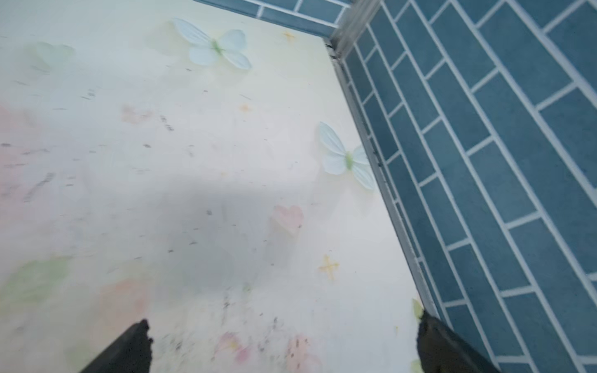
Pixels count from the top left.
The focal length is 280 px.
### Looking at this photo, is pixel <78, 312> or pixel <300, 216> farther from where the picture was taken?
pixel <300, 216>

### Looking at this photo, is pixel <377, 204> or pixel <145, 69> farther from where the picture was taken?
pixel <377, 204>

### Looking at this photo, is pixel <322, 331> or pixel <31, 328> farther from where the picture was taken?
pixel <322, 331>

### the camera and pixel <158, 56> less than 100 mm apart? Answer yes or no.
no

### Could you tell me how far apart pixel <300, 216> and pixel <322, 331> really are? I need it in millimeters. Number only.
113

### How long would a straight line from pixel <145, 69> to pixel <31, 328> be? I need it in millimeters. Number only.
268

